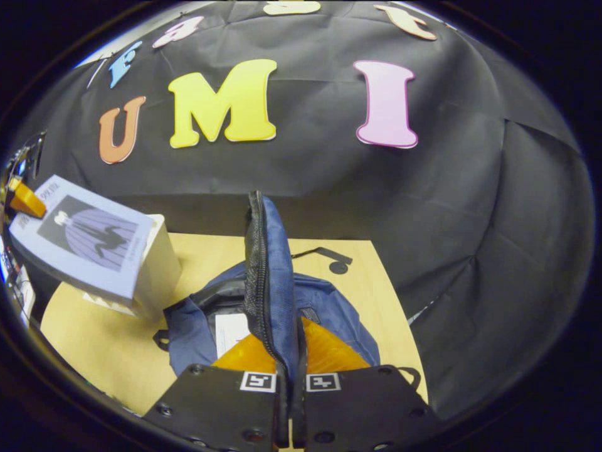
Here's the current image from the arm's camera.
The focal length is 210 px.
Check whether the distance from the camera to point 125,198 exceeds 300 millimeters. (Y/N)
Y.
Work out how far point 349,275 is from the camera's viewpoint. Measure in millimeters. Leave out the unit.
547
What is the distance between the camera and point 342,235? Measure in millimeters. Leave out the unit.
704
